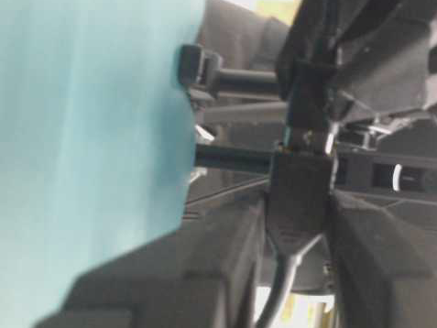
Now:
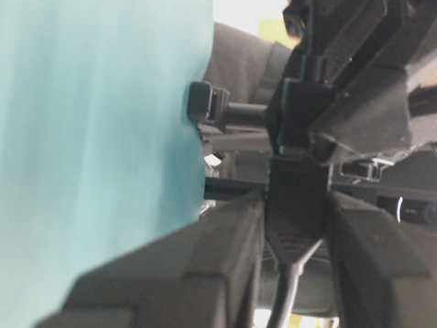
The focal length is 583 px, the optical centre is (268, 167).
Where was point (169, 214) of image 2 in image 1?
[159, 184]
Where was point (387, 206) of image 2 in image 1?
[383, 175]
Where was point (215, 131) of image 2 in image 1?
[207, 97]
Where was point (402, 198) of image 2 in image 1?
[400, 165]
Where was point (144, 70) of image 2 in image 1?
[130, 29]
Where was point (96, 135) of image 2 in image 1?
[79, 95]
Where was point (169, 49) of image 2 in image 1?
[157, 10]
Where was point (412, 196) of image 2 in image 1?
[410, 163]
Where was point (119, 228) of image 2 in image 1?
[105, 194]
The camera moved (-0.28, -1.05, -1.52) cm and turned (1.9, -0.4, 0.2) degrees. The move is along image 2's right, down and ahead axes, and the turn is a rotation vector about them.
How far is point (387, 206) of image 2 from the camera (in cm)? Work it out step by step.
Same point in image 1: (383, 175)
Lens distortion: small
Without the rotation = (383, 175) rotated by (-1.9, 0.4, -0.2) degrees = (387, 194)
Shift in y = 194 - 206 = -12 px
Pixels from centre = 194 - 167 = 27 px
Depth = (focal length * move down - pixels from centre * move ahead) / shift = (583 * (-1.05) - 27 * (-1.52)) / (-12) = (-612.15 - (-41.04)) / (-12) = -571.11 / (-12) = 47.6 cm
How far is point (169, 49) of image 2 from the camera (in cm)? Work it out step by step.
Same point in image 1: (157, 10)
Lens distortion: small
Without the rotation = (157, 10) rotated by (-1.9, 0.4, -0.2) degrees = (162, 31)
Shift in y = 31 - 49 = -18 px
Pixels from centre = 31 - 167 = -136 px
Depth = (focal length * move down - pixels from centre * move ahead) / shift = (583 * (-1.05) - (-136) * (-1.52)) / (-18) = (-612.15 - 206.72) / (-18) = -818.87 / (-18) = 45.5 cm
